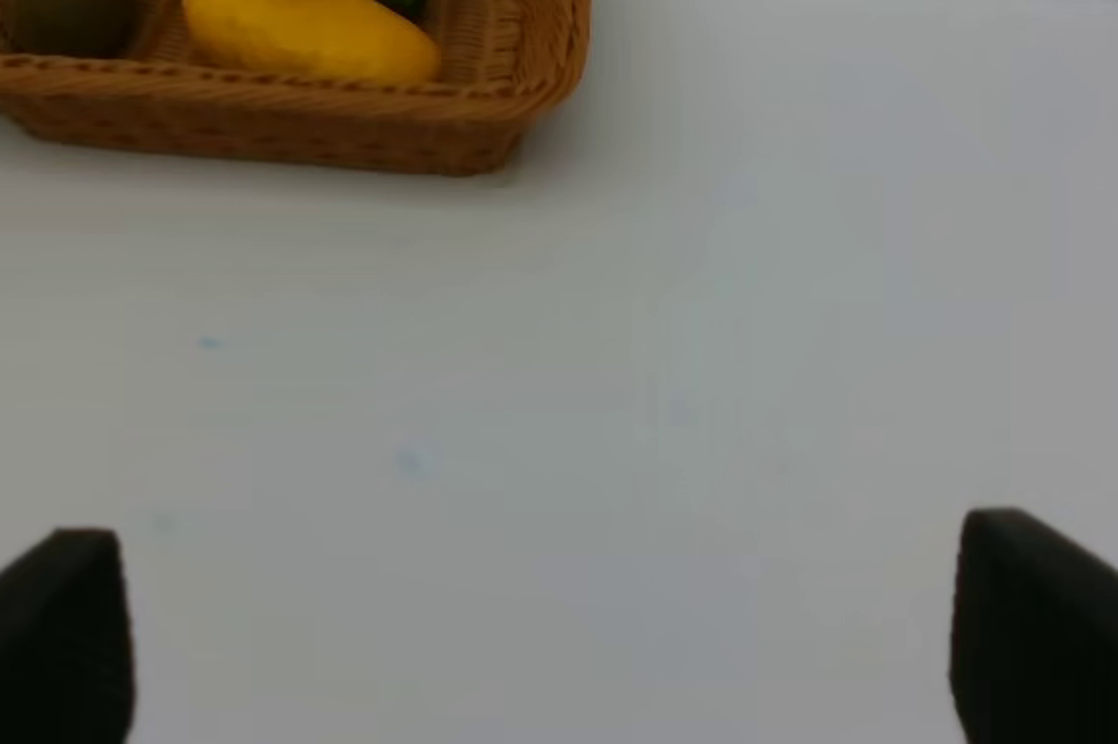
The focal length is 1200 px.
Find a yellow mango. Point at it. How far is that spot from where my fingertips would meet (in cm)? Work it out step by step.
Where the fingertips would meet: at (533, 573), depth ≈ 12.0 cm
Yellow mango: at (287, 20), depth ≈ 53.7 cm
Ahead = object depth − fingertip depth = 53.7 − 12.0 = 41.7 cm
Right of the fingertips ≈ -10.1 cm
Down from the fingertips ≈ -14.2 cm
Straight-line distance = √(ahead² + right² + down²) = √(41.7² + (-10.1)² + (-14.2)²) = 45.2 cm
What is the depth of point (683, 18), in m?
0.659
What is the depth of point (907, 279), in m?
0.529
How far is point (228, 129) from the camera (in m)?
0.542
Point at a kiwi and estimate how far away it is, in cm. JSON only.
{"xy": [72, 6], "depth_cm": 55.3}
